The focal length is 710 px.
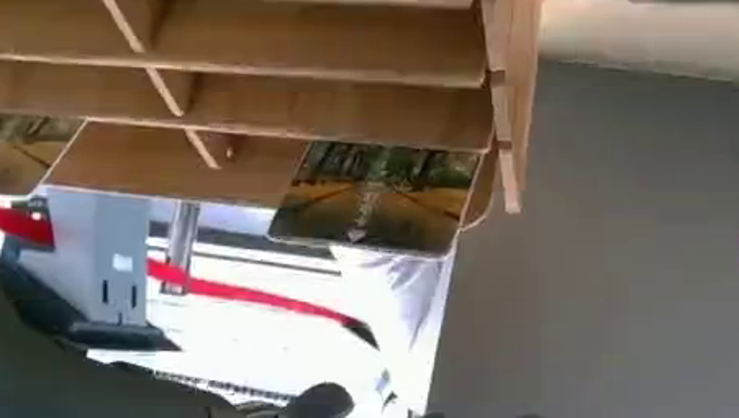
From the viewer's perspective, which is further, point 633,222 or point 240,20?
point 633,222

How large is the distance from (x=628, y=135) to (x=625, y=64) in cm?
4.6

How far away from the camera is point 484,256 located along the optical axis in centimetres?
36.5

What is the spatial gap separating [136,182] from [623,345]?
0.757 ft

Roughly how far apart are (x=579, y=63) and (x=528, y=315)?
164 mm

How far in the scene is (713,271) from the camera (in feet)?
1.126

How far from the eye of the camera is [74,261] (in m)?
1.447

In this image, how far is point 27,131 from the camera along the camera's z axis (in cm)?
27.2

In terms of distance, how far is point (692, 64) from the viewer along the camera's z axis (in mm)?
392

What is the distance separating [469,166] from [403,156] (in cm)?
2.4

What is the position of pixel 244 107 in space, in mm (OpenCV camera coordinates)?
(-43, -35, 254)

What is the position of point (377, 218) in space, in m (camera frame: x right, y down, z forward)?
(0.003, 0.003, 0.224)

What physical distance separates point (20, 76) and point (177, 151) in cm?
6.2

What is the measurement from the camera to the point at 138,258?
1573 mm

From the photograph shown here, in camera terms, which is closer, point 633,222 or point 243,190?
point 243,190

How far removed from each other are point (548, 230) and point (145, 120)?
20.7 centimetres

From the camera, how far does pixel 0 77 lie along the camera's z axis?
0.927 feet

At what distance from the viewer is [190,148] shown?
286 millimetres

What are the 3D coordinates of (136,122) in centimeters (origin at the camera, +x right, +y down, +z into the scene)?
(-8.2, -3.0, 26.1)

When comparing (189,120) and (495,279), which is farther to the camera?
(495,279)

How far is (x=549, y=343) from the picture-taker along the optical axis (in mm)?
337
